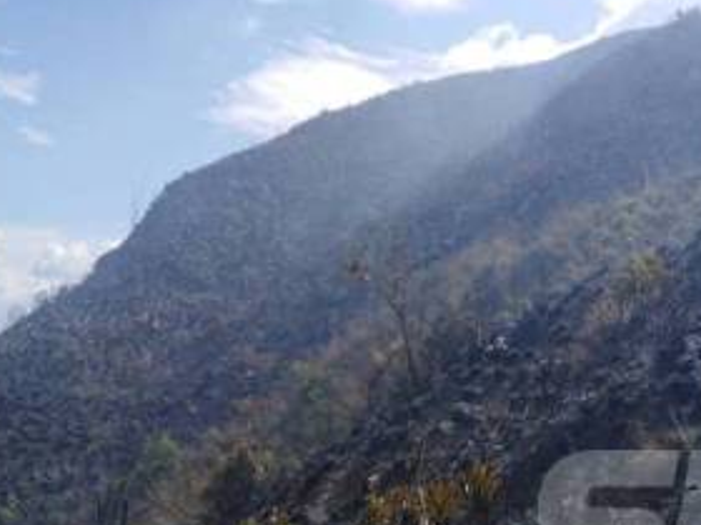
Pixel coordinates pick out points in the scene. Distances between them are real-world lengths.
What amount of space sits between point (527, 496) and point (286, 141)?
63.0 metres

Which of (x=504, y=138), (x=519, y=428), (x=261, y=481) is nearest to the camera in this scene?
(x=519, y=428)

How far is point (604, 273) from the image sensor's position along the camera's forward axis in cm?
2875

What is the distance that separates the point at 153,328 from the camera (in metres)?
50.7

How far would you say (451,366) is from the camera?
83.7 ft

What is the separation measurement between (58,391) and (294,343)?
33.8ft

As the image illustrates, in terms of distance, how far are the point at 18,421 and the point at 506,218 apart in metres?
23.2

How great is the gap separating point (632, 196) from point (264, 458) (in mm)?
22427

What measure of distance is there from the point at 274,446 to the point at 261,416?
539cm

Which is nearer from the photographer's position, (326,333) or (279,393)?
(279,393)

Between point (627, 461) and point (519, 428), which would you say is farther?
point (519, 428)

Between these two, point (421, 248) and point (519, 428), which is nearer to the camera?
point (519, 428)

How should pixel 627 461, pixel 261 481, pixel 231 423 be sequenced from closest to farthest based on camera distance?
pixel 627 461
pixel 261 481
pixel 231 423

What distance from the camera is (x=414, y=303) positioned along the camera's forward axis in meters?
37.4

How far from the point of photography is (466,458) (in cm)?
1870

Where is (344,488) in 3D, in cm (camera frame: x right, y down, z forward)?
(-10, 460, 2015)

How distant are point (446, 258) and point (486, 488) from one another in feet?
117

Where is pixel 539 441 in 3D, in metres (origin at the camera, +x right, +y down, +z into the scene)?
(3.49, 3.28, 17.90)

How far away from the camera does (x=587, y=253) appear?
3457 cm

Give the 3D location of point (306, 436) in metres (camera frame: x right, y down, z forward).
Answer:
(-1.22, 4.97, 28.29)

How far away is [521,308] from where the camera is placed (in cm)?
3071

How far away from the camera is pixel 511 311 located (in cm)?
3153

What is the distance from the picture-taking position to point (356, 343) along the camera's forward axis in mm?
36792
